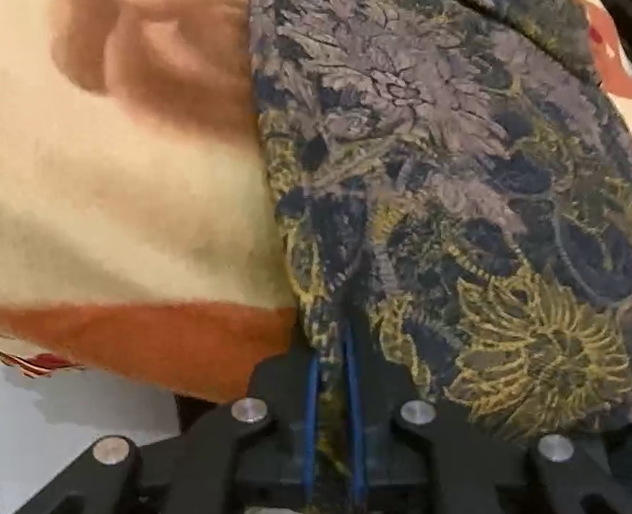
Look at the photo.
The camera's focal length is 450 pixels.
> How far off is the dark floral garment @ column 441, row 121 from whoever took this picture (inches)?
Approx. 7.5 in
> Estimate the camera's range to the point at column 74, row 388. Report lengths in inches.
Approx. 20.6 in
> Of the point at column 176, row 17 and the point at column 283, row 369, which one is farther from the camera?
The point at column 176, row 17
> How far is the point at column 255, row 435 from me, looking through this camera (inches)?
Approx. 3.1 in
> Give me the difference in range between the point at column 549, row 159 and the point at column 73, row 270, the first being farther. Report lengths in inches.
Approx. 5.2 in
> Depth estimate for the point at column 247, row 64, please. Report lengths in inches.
Approx. 6.1 in
